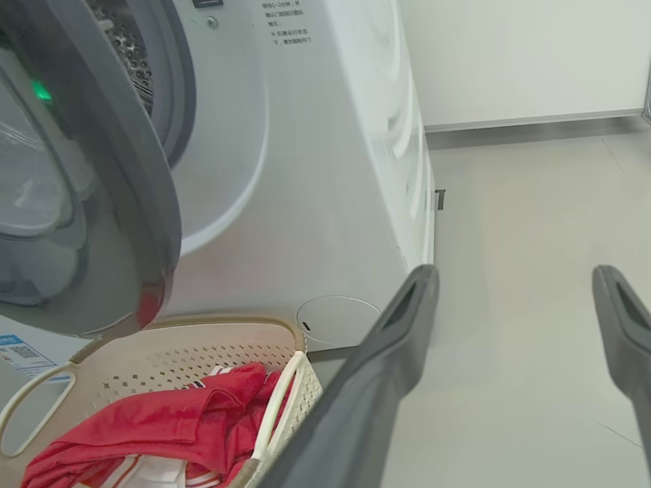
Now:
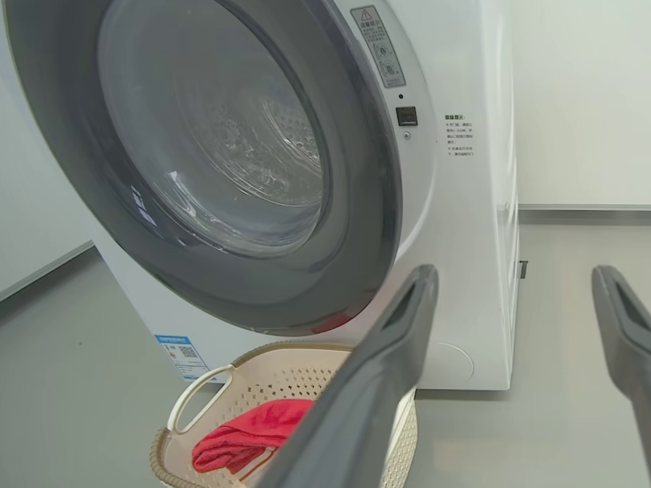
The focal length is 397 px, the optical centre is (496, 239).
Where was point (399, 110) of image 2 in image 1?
out of view
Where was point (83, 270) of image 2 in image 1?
out of view
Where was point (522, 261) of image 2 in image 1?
[439, 190]
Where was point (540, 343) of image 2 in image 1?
[463, 278]
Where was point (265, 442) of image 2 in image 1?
[116, 452]
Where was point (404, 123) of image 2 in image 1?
[202, 3]
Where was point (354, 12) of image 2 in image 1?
out of view
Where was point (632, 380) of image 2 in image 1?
on the gripper
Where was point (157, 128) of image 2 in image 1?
out of view
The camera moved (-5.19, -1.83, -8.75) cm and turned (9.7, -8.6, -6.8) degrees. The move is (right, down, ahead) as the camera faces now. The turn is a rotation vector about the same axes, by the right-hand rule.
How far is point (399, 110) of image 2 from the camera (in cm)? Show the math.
In image 1: out of view, so can't triangulate
Estimated depth ≈ 41.8 cm
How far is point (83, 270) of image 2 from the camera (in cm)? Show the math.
In image 1: out of view, so can't triangulate
Estimated depth ≈ 105.4 cm
